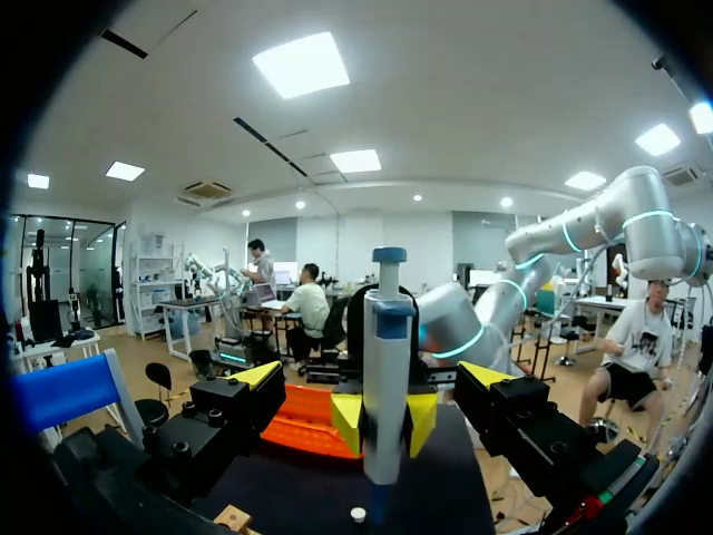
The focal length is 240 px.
In three-dimensional space, how far apart are pixel x=260, y=194 and the pipette at x=386, y=356? [cm] Tell me briefly.

Taking depth into account, pixel x=260, y=194 and the pipette at x=386, y=356 are 463 cm apart.

How far into the scene is the pipette at x=386, y=356, counting from the camera? [cm] Tell me briefly.

In camera coordinates, the pipette at x=386, y=356 has a depth of 11 cm.

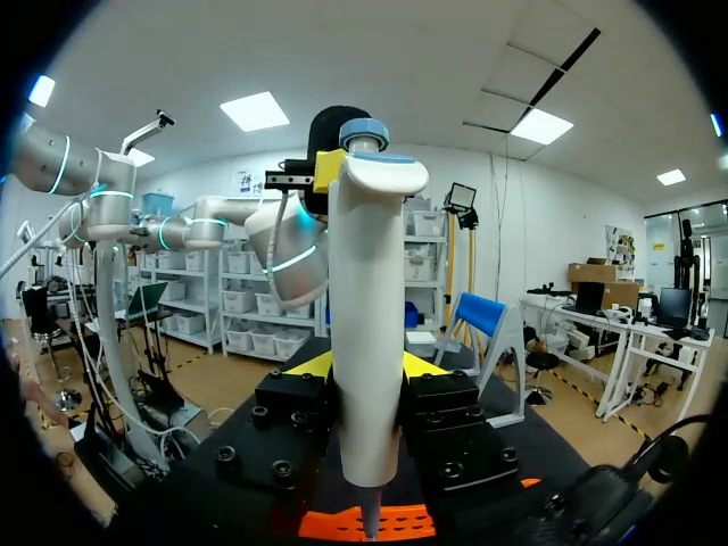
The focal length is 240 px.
In three-dimensional space, how far apart are pixel x=408, y=463 and pixel x=518, y=399? [cm] Tell me briefly.

Taking depth into account, pixel x=408, y=463 and pixel x=518, y=399 are 26 cm apart.

How far into the scene is pixel x=213, y=176, counting from the camera? [cm] Tell me briefly.

In camera coordinates, pixel x=213, y=176 has a depth of 284 cm.

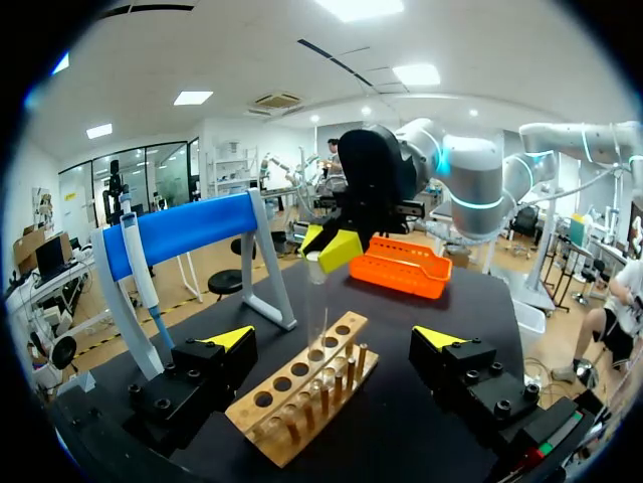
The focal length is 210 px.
In three-dimensional space, how far apart are pixel x=369, y=309 and the test tube at x=319, y=303? [cm] Tell me briefly.

Taking depth into account, pixel x=369, y=309 and the test tube at x=319, y=303 are 29 cm apart.

How far into the scene is pixel x=160, y=305, counting from the camera? [cm] Tell me briefly.

In camera coordinates, pixel x=160, y=305 has a depth of 157 cm.

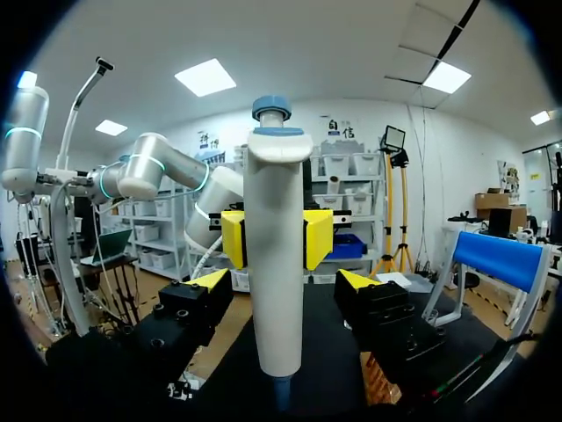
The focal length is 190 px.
In three-dimensional space, how far apart are pixel x=417, y=269 and pixel x=318, y=89? [cm] Tell me briefly.

Taking depth into account, pixel x=417, y=269 and pixel x=318, y=89 are 291 cm apart.

How far into the scene is pixel x=381, y=95, counting from the camera? [cm] Tell me briefly.

In camera coordinates, pixel x=381, y=95 has a depth of 207 cm.

